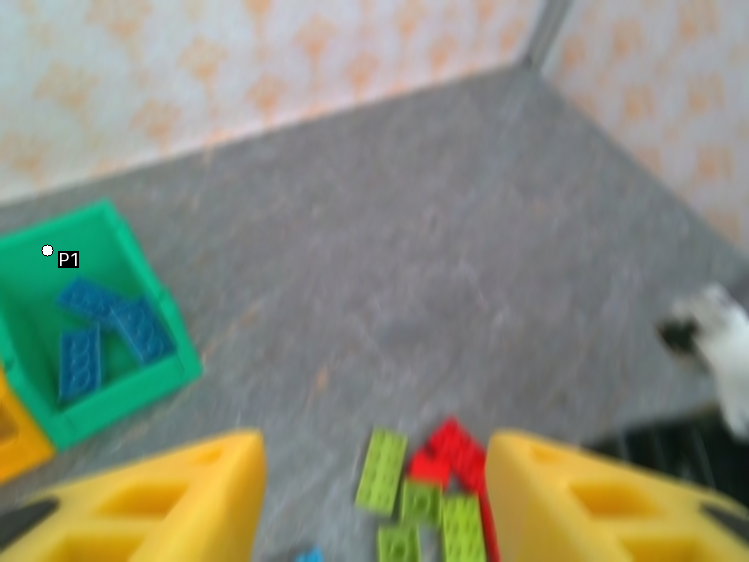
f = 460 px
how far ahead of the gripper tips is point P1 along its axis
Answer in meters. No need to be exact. 0.31
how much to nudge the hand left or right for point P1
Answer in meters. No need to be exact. left 0.30
